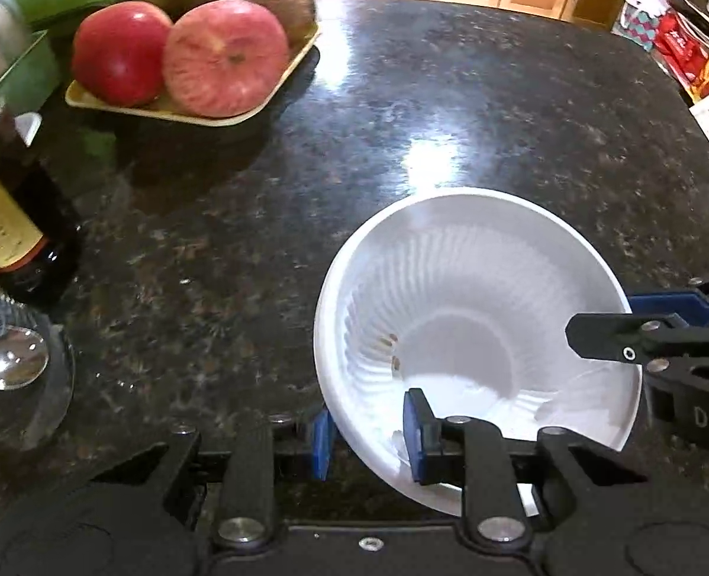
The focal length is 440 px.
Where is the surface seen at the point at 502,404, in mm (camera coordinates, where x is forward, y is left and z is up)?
(183, -66, -52)

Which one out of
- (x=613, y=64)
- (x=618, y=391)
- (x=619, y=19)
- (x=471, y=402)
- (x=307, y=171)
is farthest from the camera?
(x=619, y=19)

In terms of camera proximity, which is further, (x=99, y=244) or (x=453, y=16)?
(x=453, y=16)

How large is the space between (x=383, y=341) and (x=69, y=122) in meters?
0.300

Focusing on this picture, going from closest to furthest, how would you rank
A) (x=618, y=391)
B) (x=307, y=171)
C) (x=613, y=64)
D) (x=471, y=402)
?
(x=618, y=391), (x=471, y=402), (x=307, y=171), (x=613, y=64)

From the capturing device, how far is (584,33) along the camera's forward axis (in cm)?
36.7

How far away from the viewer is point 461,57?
32.0cm

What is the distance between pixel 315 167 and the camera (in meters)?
0.258

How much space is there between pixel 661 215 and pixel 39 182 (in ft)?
1.279

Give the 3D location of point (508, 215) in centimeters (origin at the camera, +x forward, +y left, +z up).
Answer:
(17.2, -6.3, 3.0)

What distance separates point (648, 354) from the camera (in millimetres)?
120

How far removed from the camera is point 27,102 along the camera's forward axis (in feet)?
0.892

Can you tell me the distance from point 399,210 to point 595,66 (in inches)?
12.89

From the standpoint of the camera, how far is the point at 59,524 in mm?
53

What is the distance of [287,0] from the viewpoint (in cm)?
27.8

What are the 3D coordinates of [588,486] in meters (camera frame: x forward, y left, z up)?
(0.064, -0.041, -0.035)

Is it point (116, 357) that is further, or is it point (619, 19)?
point (619, 19)

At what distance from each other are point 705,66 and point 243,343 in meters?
1.945

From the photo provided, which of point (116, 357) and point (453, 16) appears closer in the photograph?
point (116, 357)

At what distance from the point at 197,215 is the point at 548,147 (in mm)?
236

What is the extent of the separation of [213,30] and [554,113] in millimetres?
248

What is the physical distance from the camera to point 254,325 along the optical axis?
0.212 metres

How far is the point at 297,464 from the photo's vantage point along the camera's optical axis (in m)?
0.095
